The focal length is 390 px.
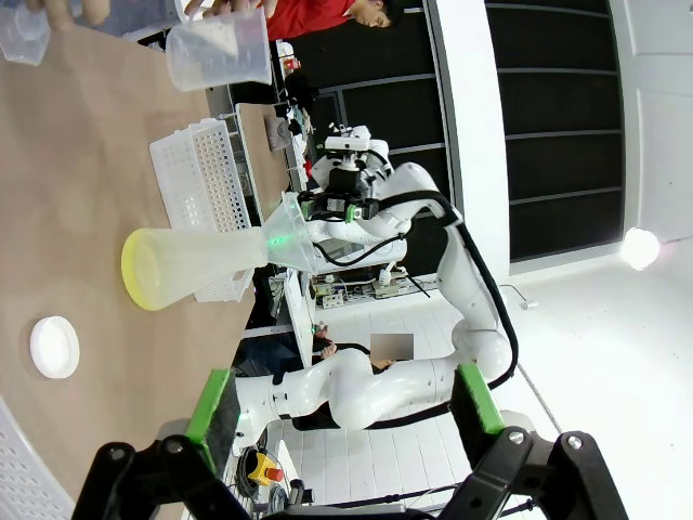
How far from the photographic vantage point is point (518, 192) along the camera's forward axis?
14.663 feet

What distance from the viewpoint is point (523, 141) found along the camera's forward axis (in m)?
4.186

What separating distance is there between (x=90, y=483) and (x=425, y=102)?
477.8 cm

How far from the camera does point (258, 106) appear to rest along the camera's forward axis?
201.3 cm

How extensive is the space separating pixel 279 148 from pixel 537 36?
3.465 meters

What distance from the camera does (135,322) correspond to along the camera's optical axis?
0.414 meters

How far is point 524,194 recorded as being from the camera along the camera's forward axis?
14.683 feet

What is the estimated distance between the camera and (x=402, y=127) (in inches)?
174.87

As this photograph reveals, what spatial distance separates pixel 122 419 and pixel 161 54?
0.581 m

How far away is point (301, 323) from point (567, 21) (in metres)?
4.563

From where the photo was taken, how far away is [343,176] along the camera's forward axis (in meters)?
0.677

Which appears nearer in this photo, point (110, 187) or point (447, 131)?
point (110, 187)

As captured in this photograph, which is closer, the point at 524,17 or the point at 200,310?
the point at 200,310

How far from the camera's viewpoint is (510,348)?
807 mm

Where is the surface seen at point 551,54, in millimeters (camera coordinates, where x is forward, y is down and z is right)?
(3686, -2513, 2436)

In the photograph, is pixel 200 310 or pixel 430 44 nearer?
pixel 200 310

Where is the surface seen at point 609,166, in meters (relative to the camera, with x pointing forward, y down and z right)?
(4.234, -1.339, 3.489)
